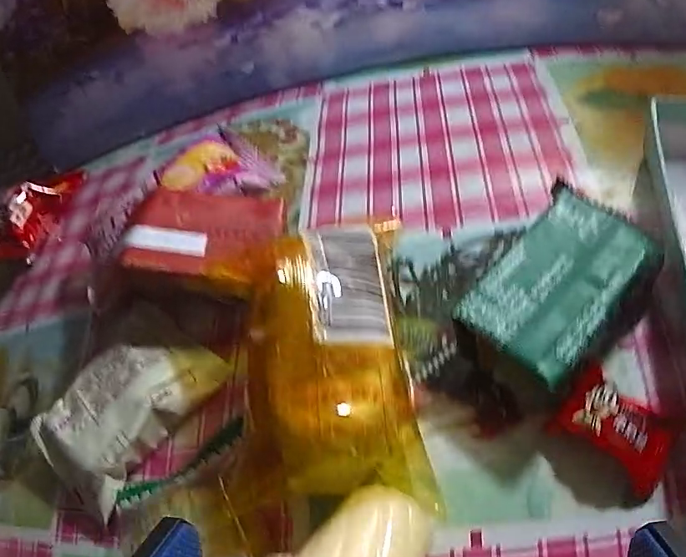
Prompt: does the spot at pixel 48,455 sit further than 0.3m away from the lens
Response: no

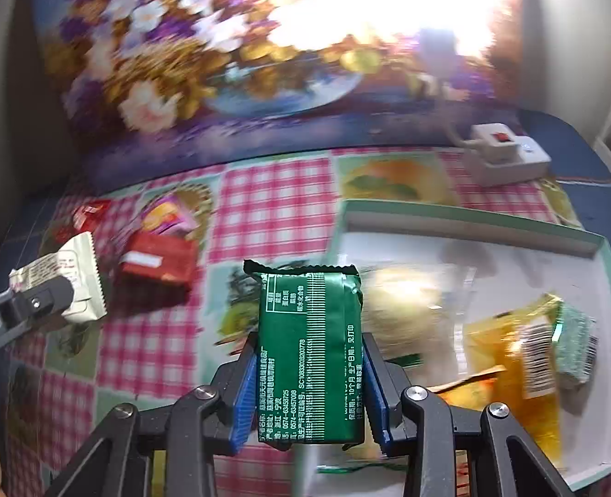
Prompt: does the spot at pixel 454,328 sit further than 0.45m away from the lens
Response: no

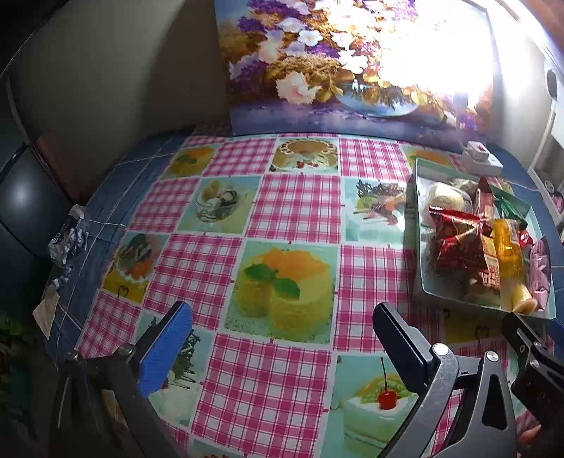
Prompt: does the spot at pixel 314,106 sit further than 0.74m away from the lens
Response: no

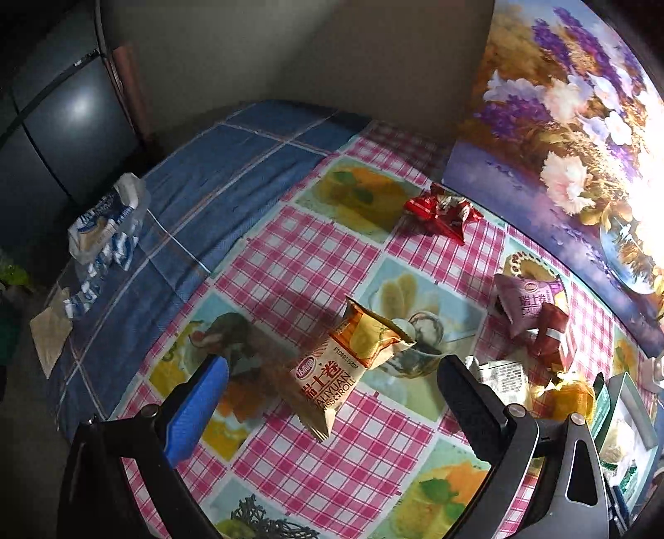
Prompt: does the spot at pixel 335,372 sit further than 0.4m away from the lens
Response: no

